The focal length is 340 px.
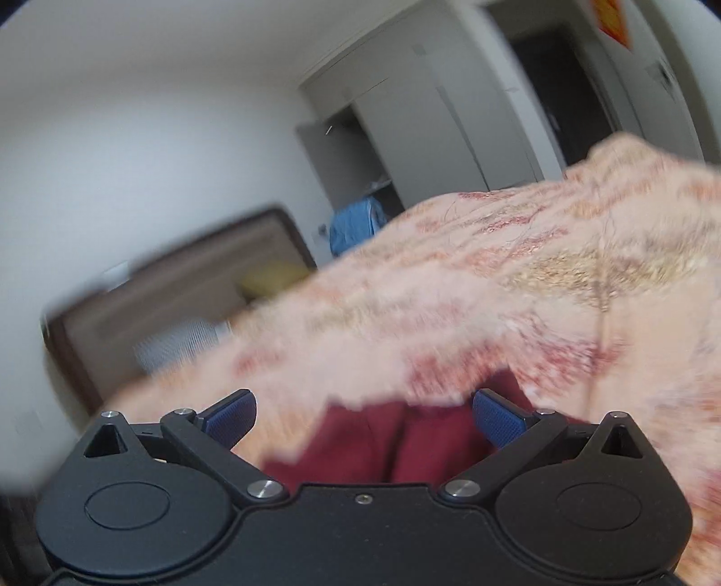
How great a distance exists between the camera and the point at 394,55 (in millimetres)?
2349

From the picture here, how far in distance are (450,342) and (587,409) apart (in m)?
0.224

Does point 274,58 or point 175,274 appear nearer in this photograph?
point 175,274

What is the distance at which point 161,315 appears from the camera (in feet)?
5.175

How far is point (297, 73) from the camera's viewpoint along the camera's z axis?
112.33 inches

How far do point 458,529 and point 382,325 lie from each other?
1.805ft

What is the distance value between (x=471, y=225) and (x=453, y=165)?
1871 mm

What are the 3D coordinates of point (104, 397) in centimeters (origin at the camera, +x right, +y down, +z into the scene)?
(-127.4, 42.3, 124.1)

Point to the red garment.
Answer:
[405,446]

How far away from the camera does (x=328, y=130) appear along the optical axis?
10.350 feet

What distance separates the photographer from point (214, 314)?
1.783 metres

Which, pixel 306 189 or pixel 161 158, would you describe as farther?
pixel 306 189

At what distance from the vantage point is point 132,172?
1.744 metres

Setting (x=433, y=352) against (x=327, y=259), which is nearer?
(x=433, y=352)

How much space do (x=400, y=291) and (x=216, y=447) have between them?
2.192ft

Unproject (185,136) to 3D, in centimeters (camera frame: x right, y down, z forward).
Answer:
(-136.9, -133.2, 205.0)

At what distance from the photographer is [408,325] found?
541mm

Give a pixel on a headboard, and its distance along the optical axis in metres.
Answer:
(171, 288), 1.658 metres

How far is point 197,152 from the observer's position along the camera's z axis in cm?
211.6
